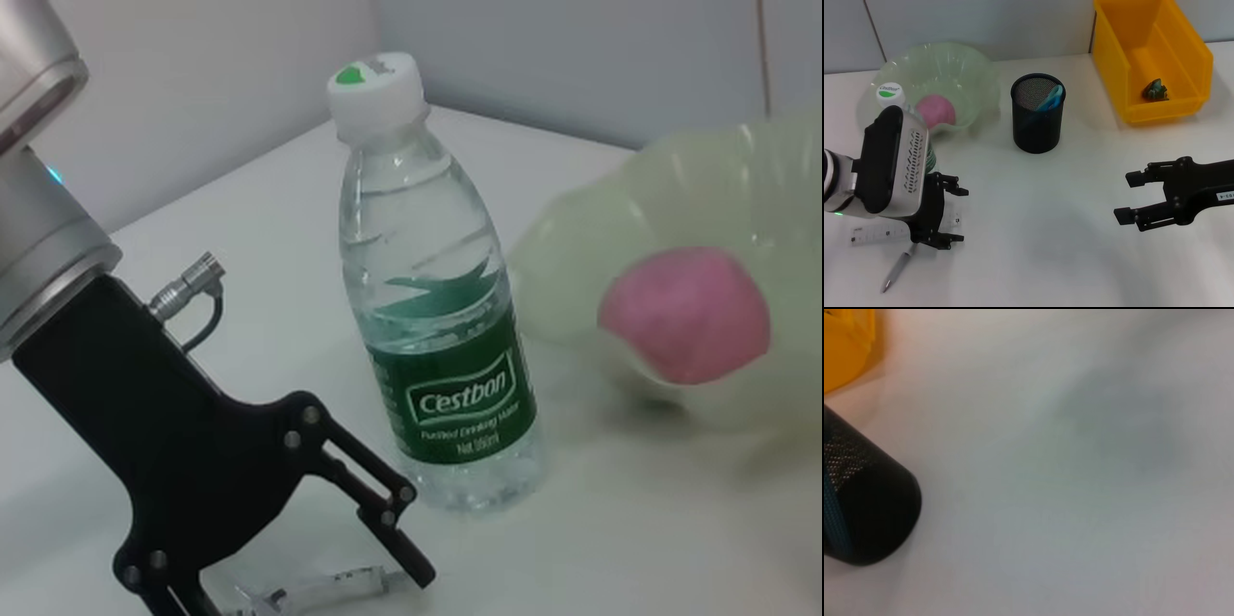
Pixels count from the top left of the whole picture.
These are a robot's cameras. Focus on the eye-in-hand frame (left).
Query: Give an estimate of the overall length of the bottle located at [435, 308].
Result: Approximately 181 mm.
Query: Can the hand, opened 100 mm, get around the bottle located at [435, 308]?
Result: Yes.
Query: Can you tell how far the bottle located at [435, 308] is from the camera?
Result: I'd estimate 421 mm.
